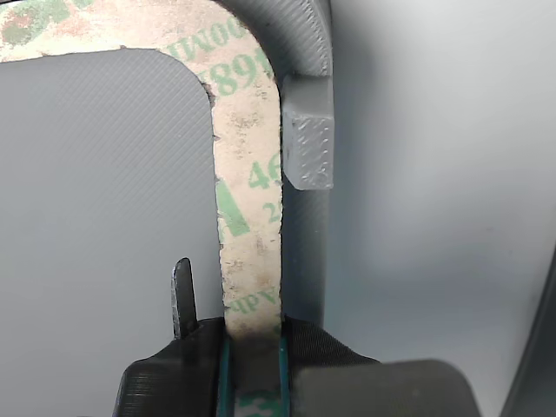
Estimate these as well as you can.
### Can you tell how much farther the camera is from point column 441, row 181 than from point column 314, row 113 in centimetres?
7.7

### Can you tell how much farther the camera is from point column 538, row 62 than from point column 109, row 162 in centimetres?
2.5

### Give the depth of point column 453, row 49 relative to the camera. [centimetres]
14.7

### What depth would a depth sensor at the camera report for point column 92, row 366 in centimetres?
15.4

